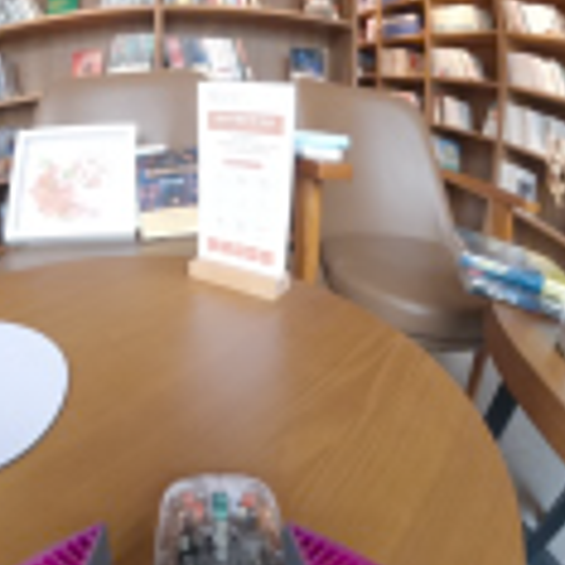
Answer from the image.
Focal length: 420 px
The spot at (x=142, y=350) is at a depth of 13.0 inches.
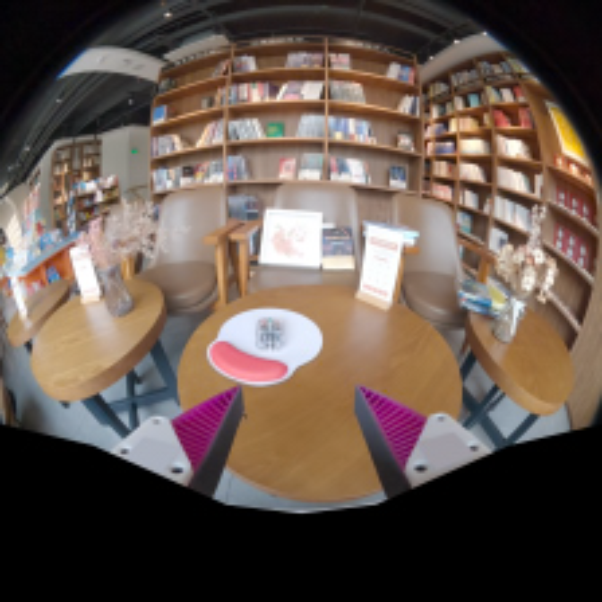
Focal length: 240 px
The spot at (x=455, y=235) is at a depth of 45.9 inches.
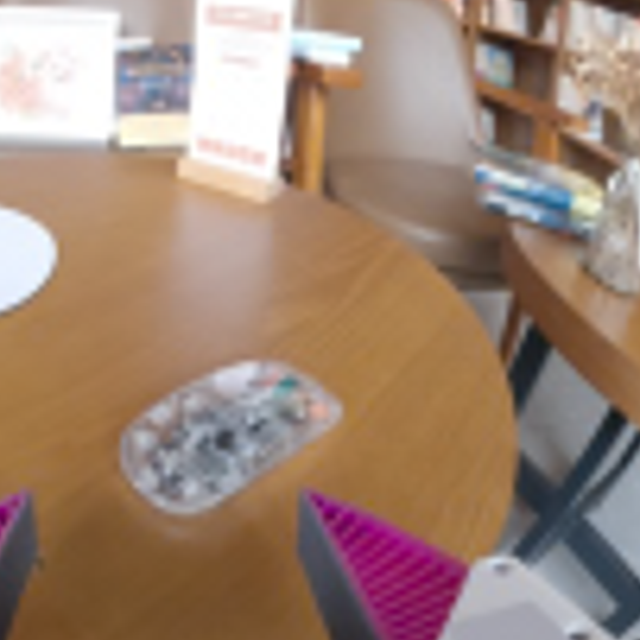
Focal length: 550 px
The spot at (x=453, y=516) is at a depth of 10.1 inches.
